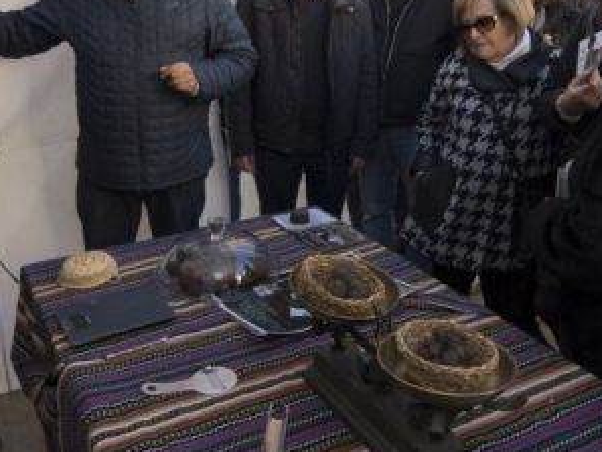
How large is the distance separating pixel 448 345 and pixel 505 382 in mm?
116

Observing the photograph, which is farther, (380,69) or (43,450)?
(380,69)

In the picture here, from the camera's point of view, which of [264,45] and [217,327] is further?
[264,45]

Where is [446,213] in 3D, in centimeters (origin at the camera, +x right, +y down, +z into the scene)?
(50, -5, 248)

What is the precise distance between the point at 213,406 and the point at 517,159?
1.43m

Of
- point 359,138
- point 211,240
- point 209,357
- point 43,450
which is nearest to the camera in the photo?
point 209,357

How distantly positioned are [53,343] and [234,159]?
6.18 feet

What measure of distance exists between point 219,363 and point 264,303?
0.25m

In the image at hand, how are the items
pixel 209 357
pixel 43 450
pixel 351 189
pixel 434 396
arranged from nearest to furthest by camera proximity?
pixel 434 396, pixel 209 357, pixel 43 450, pixel 351 189

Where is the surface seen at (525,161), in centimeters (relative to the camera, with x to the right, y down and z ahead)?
(75, -22, 240)

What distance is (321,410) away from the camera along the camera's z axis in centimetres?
141

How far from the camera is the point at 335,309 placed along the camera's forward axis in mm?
1405

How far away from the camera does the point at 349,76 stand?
3.26 metres

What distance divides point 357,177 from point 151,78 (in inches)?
57.0

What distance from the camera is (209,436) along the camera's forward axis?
4.35ft

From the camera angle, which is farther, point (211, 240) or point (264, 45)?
point (264, 45)

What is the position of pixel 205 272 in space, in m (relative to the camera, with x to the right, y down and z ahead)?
(-0.24, 0.11, 1.87)

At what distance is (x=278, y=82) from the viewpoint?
3216mm

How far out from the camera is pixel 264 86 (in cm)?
324

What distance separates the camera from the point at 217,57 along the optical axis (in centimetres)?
282

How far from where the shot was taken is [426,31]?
3355mm

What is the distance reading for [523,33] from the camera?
8.00ft

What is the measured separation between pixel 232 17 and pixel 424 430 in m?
2.04
